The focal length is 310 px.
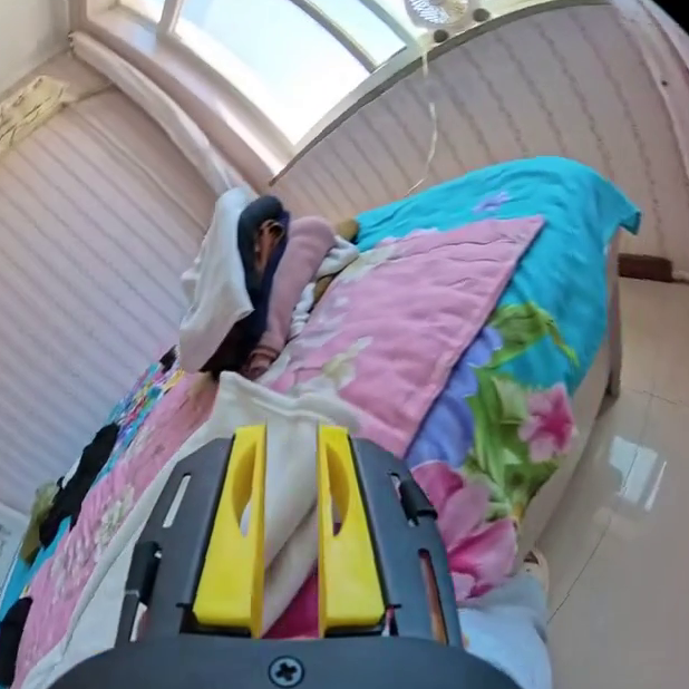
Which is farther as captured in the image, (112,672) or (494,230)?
(494,230)

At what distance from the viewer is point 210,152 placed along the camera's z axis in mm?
1730

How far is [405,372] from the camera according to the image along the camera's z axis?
0.975ft

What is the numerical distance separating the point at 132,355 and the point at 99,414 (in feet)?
1.771

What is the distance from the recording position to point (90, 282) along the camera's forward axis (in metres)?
1.768

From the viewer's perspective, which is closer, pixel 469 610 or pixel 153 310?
pixel 469 610

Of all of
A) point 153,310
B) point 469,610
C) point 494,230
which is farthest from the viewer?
point 153,310

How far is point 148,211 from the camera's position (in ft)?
6.691

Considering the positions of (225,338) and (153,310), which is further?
(153,310)

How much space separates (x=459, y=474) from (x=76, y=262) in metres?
2.534

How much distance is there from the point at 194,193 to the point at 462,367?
106.23 inches

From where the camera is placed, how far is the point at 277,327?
0.555 meters

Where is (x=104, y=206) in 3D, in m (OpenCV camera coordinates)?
(-1.655, -1.141, 1.785)

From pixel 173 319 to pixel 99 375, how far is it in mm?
735

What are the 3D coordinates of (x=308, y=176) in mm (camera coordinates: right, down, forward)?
(-173, -988, 1729)

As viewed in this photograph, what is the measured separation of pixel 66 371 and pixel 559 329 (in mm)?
2625

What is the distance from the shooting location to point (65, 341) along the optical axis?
1666mm

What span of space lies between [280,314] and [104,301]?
2081 millimetres

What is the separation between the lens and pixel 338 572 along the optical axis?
0.056 meters

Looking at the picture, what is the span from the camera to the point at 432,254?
1.548 feet

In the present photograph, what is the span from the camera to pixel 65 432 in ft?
5.481

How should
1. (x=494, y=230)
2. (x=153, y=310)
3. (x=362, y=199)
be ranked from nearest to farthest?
(x=494, y=230) < (x=362, y=199) < (x=153, y=310)

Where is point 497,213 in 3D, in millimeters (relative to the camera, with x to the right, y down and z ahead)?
(246, -218, 465)
